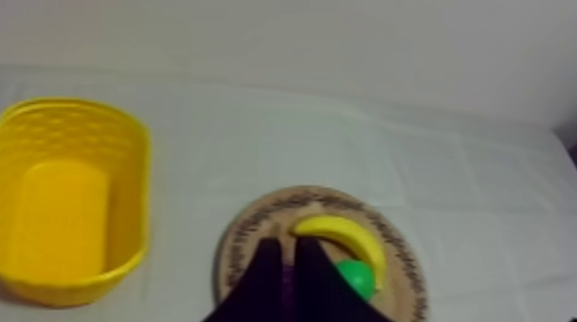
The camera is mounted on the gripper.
(1) What's the z-distance of the pale wall seen at x=300, y=4 from the camera?
A) 96.4 centimetres B) 66.8 centimetres
Solution: B
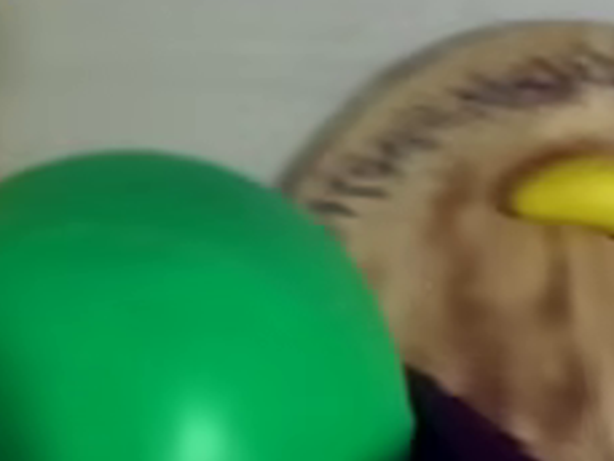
(2) What's the z-distance of the spot at pixel x=457, y=344 from the camera?
A) 22.2 centimetres B) 11.4 centimetres C) 43.2 centimetres D) 84.0 centimetres
Solution: C
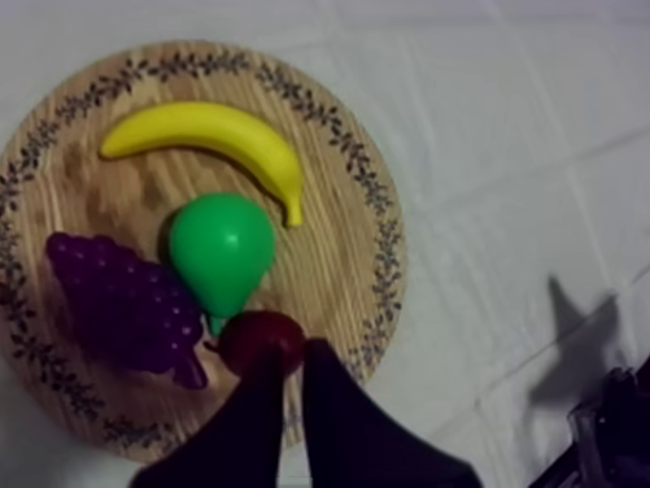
(3) What's the z-distance of the board seen at x=352, y=260 from the camera?
A) 72.6 centimetres B) 39.9 centimetres
Solution: B
